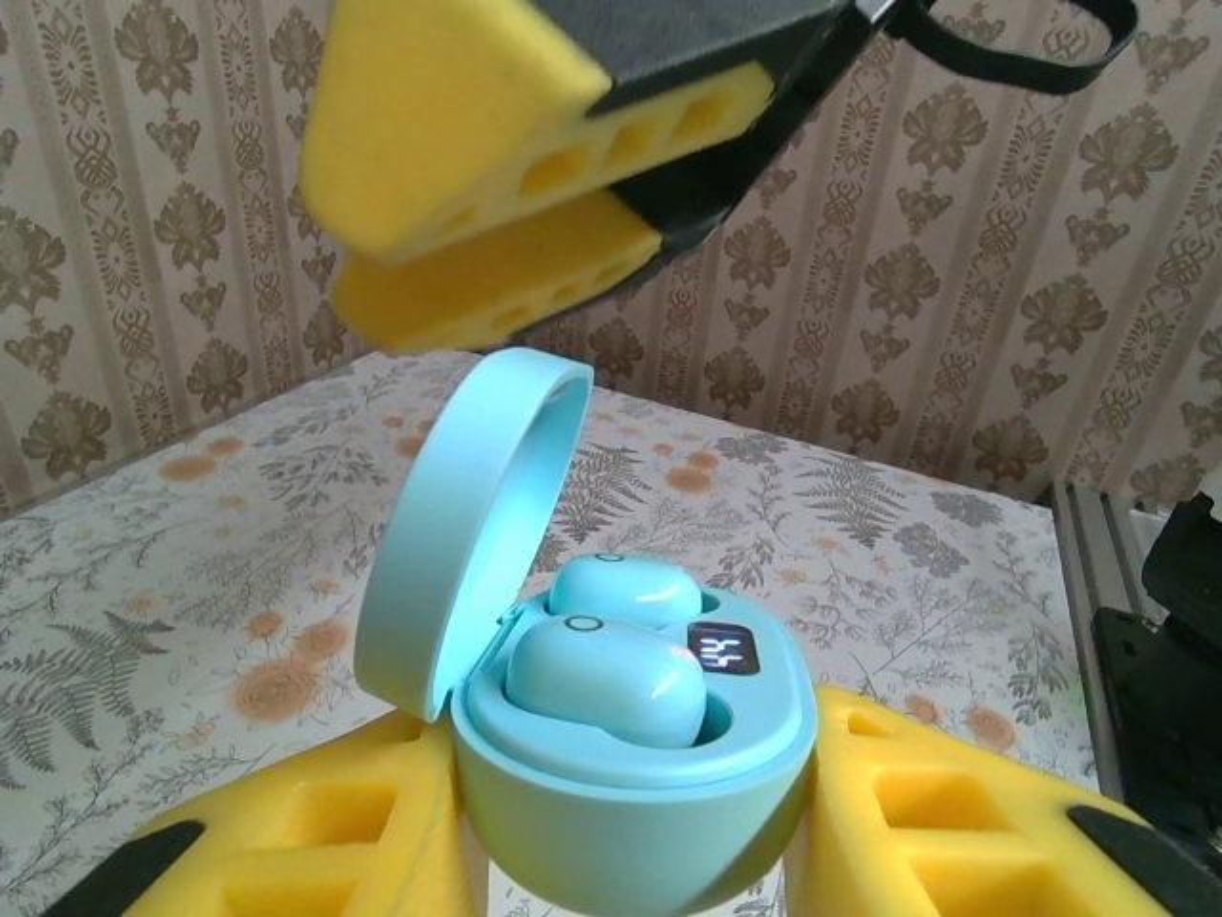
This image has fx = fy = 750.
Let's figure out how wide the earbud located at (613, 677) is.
Just about 1.1 cm.
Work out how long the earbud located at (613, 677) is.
2.0 cm or so.
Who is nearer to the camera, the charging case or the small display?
The charging case is the nearer one.
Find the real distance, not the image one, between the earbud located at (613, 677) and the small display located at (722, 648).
It comes to 2.2 cm.
